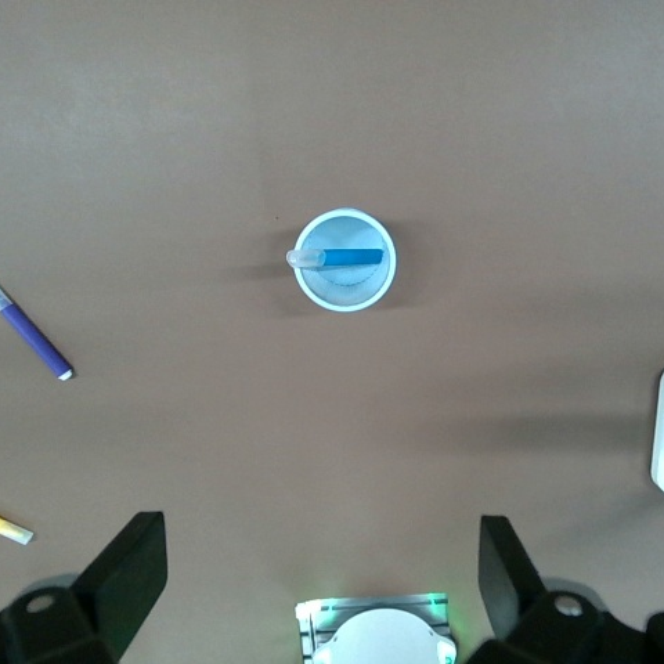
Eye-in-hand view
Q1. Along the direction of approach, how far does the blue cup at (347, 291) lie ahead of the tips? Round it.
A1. 15 in.

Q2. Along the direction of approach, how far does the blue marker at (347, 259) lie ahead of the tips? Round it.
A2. 14 in.

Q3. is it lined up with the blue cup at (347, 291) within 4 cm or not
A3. No.

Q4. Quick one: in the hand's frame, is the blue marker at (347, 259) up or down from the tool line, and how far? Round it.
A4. Up by 4 in.

